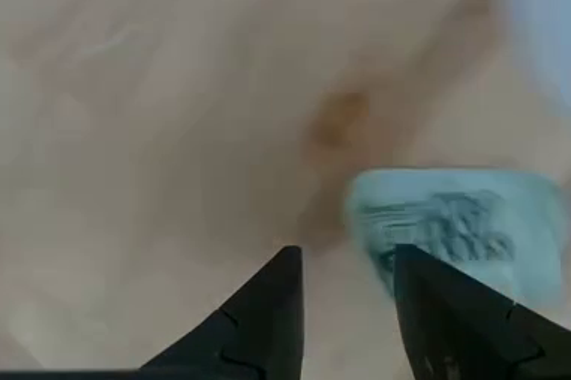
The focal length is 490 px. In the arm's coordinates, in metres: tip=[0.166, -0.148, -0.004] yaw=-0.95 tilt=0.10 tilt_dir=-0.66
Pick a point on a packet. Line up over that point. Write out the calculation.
Packet: pixel (459, 226)
Going straight down, the gripper lands at: (341, 249)
Error right in the picture: about 0.024 m
Error up in the picture: about 0.008 m
Picture right, in the arm's axes = (cos(yaw), sin(yaw)) = (cos(-0.95), sin(-0.95)) = (0.582, -0.813)
Picture up, in the arm's axes = (-sin(yaw), cos(yaw)) = (0.813, 0.582)
Move = error right * picture right + error up * picture up = 0.024 * (0.582, -0.813) + 0.008 * (0.813, 0.582) = (0.020, -0.015) m
Target = tip + move = (0.166, -0.148) + (0.020, -0.015) = (0.186, -0.163) m
Distance to move = sqrt(0.020^2 + (-0.015)^2) = 0.025 m
Already lined up (within 0.02 m)? 0.025 >= 0.02, so no
